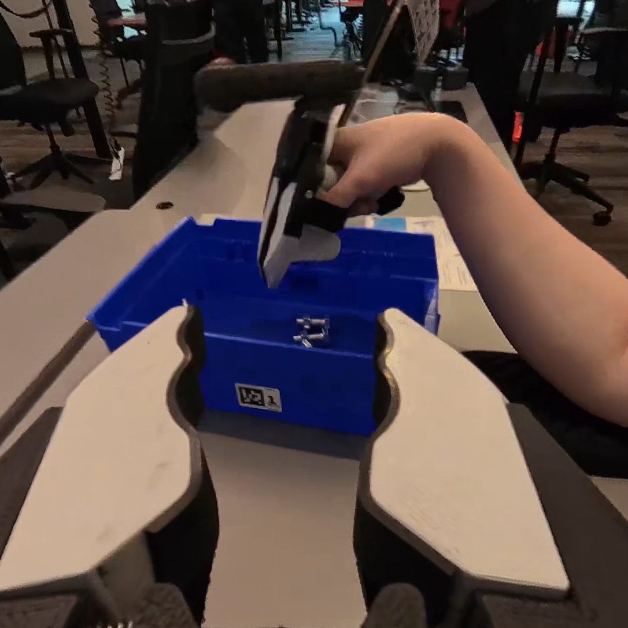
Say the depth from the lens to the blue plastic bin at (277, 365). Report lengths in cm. The blue plastic bin at (277, 365) sits about 36.7 cm away.
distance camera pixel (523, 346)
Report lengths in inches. I'd estimate 16.1 in.
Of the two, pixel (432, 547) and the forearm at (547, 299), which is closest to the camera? Should be pixel (432, 547).
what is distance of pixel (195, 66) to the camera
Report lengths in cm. Close to 125.3 cm.
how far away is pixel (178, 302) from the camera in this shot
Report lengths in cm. Pixel (178, 302) sits about 52.4 cm away.
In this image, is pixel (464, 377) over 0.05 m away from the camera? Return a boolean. True
